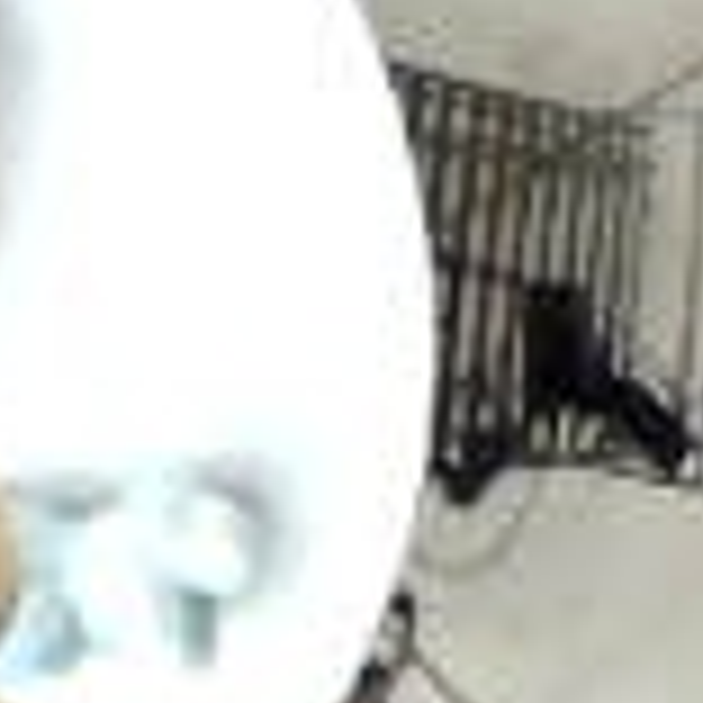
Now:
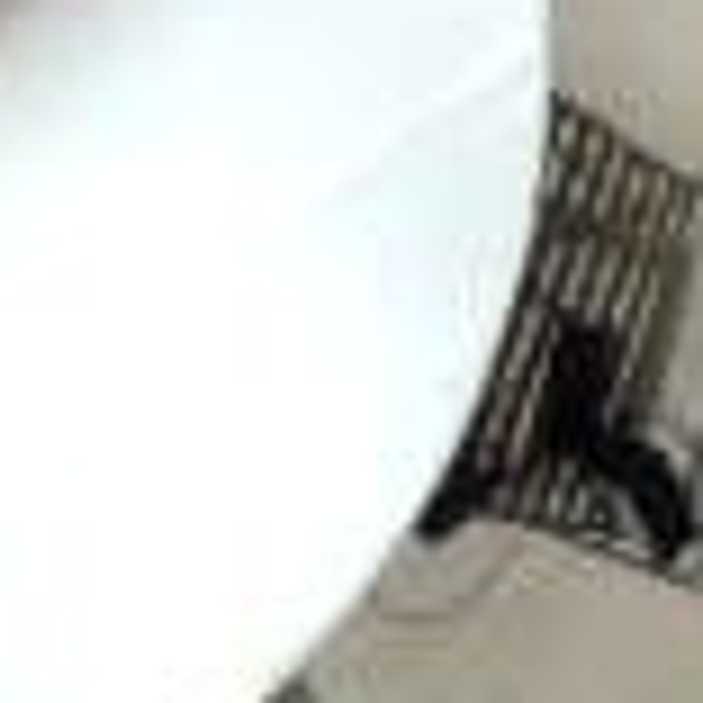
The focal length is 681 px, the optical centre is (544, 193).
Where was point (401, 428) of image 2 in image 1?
[366, 513]
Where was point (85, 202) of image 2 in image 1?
[73, 427]
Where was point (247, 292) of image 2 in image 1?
[217, 453]
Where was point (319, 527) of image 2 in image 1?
[326, 599]
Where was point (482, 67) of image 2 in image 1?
[352, 203]
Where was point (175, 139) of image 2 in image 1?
[121, 357]
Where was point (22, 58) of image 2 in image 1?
out of view
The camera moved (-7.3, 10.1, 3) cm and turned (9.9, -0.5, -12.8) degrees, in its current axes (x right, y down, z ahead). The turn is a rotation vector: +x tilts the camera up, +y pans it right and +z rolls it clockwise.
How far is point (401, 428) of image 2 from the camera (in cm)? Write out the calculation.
Match in image 1: (366, 513)
Lens distortion: too large to triangulate
Depth ~ 27.3 cm
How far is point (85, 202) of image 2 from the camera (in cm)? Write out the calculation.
Match in image 1: (73, 427)
Lens distortion: too large to triangulate
Depth ~ 22.6 cm
